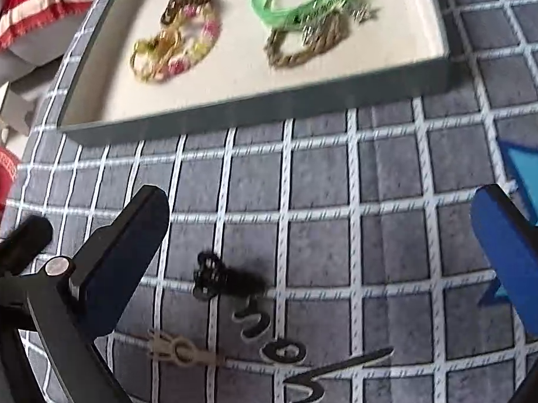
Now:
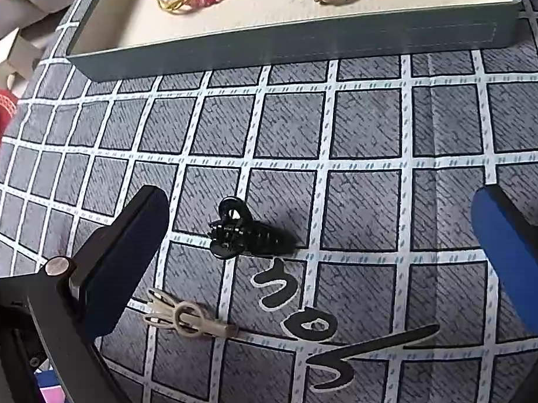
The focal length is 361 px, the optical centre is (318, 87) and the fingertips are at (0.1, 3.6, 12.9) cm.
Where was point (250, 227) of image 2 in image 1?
[224, 273]
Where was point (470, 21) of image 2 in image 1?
[407, 75]
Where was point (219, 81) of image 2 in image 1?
[192, 145]
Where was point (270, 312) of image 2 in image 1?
[250, 342]
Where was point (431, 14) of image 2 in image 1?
[370, 76]
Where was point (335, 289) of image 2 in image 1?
[301, 321]
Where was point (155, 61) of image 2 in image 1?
[136, 130]
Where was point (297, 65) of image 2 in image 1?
[257, 127]
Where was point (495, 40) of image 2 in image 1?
[433, 87]
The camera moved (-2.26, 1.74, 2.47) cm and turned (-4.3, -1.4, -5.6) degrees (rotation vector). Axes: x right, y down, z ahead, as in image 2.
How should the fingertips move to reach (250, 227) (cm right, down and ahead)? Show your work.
Match in image 1: (224, 273)
Lens distortion: too large to triangulate
Depth by eye ≈ 14.2 cm
Right of the camera ≈ -2.9 cm
Down from the camera ≈ 5.9 cm
Offset = (right, down, depth) - fingertips = (-2.9, 5.9, 14.2) - (0.1, 3.6, 12.9) = (-3.0, 2.3, 1.3) cm
Would closing now pinch that exact spot? no
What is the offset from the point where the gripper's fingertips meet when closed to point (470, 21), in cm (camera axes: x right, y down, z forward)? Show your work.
Match in image 1: (407, 75)
Lens distortion: too large to triangulate
Depth by eye ≈ 16.2 cm
Right of the camera ≈ 7.4 cm
Down from the camera ≈ -3.2 cm
Offset = (right, down, depth) - fingertips = (7.4, -3.2, 16.2) - (0.1, 3.6, 12.9) = (7.3, -6.8, 3.3) cm
Would closing now pinch that exact spot? no
